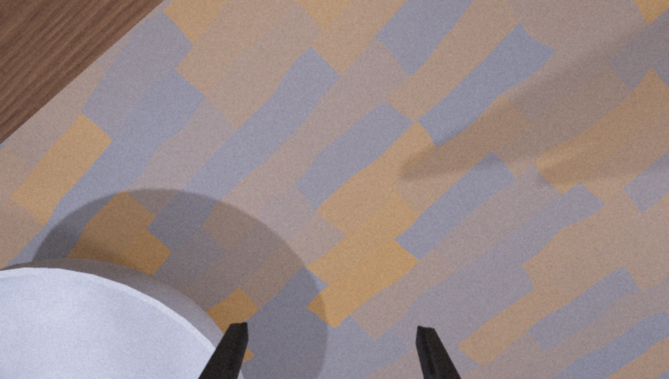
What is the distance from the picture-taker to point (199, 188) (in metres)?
0.182

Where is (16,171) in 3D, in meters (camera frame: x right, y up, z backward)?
(-0.145, 0.008, -0.182)

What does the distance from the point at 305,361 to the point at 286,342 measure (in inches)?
0.61

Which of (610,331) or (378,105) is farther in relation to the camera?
(610,331)

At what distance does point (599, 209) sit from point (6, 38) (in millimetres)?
265

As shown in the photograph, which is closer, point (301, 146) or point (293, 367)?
point (301, 146)

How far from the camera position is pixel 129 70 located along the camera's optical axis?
16.6 centimetres

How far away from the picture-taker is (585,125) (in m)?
0.169

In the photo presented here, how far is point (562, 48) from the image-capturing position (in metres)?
0.159

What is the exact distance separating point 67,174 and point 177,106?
63 millimetres

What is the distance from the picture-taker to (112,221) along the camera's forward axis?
0.620 ft

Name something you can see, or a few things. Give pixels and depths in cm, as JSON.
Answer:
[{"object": "bowl", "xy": [99, 324], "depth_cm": 20.3}]

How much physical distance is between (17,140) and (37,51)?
0.041 meters

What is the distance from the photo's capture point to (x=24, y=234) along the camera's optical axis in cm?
19.2

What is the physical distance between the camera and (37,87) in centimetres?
16.9

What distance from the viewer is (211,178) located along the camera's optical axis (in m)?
0.181

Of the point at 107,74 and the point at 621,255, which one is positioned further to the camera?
the point at 621,255

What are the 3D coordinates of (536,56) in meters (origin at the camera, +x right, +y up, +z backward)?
(0.081, 0.053, -0.160)
